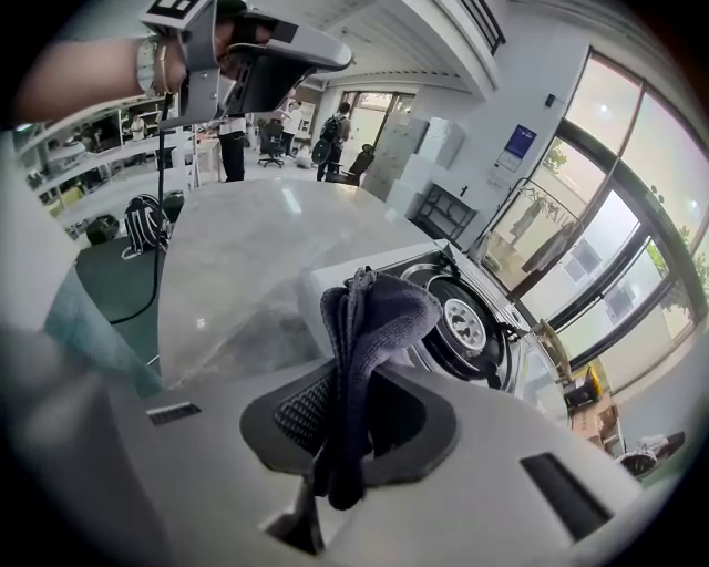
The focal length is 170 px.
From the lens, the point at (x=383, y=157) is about 2.6 m away.
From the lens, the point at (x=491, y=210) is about 1.9 m away.
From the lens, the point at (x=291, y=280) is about 0.2 m away.
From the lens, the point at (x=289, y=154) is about 4.0 m away.
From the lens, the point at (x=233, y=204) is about 0.3 m away.
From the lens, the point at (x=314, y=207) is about 0.4 m away.
